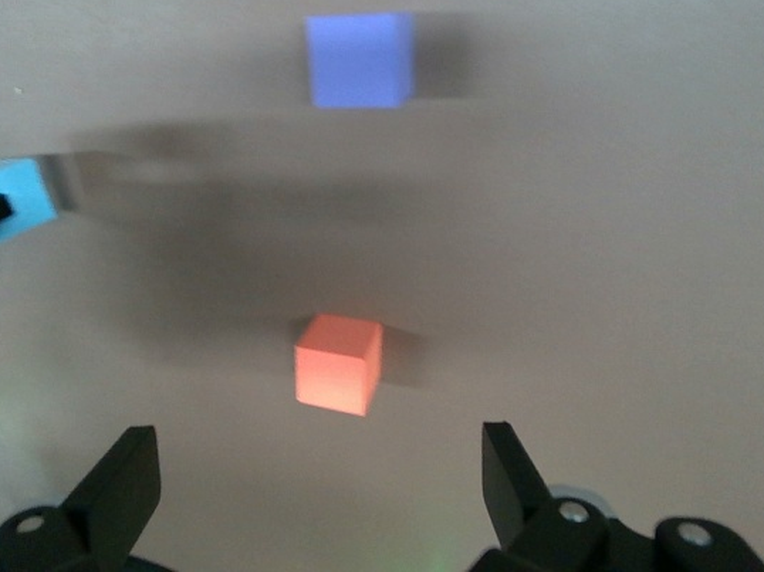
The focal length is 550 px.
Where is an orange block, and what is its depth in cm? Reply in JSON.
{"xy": [340, 351], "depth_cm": 46.9}
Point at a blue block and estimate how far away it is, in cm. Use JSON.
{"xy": [361, 53], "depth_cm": 36.1}
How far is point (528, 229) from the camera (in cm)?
43.5
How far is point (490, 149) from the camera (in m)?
0.42
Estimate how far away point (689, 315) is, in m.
0.43
